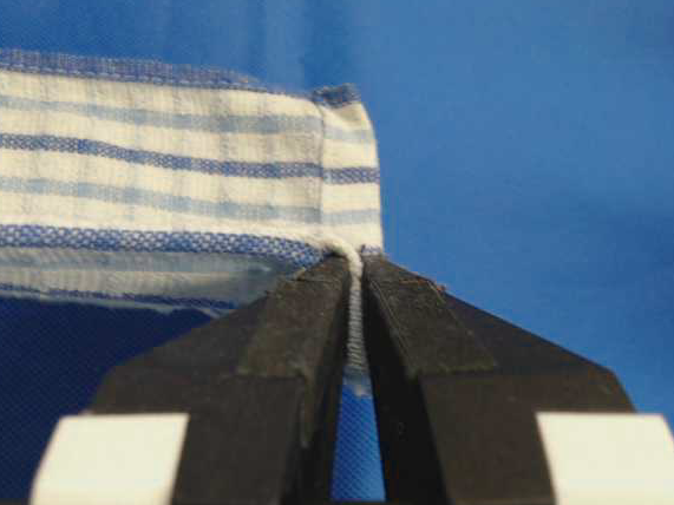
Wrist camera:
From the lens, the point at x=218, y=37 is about 23.8 centimetres away.
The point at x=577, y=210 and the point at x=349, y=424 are 10.2 centimetres apart.
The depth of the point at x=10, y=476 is 18.3 centimetres.
